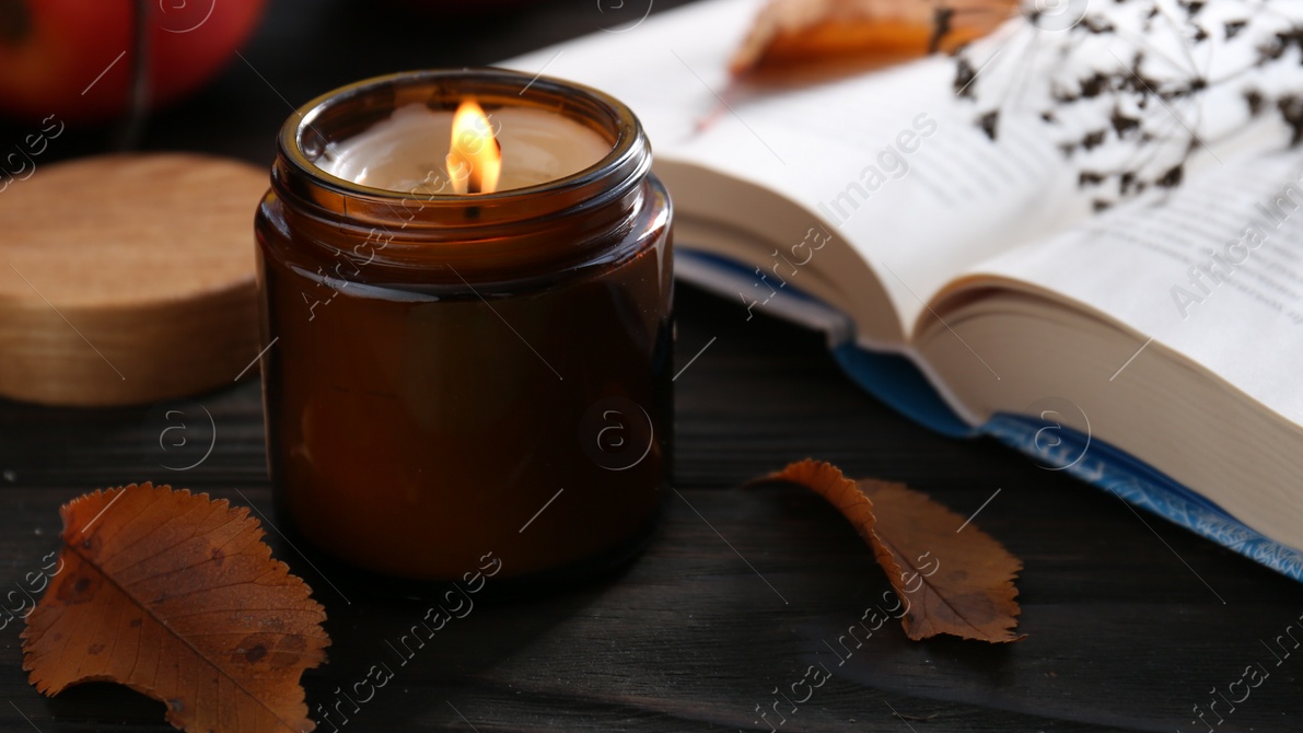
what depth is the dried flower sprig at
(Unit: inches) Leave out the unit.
19.1
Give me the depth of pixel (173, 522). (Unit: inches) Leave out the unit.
14.6
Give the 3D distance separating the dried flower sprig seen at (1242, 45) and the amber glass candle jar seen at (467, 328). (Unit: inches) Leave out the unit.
7.8
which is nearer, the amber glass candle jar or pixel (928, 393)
amber glass candle jar
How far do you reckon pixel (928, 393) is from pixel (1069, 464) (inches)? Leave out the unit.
1.3
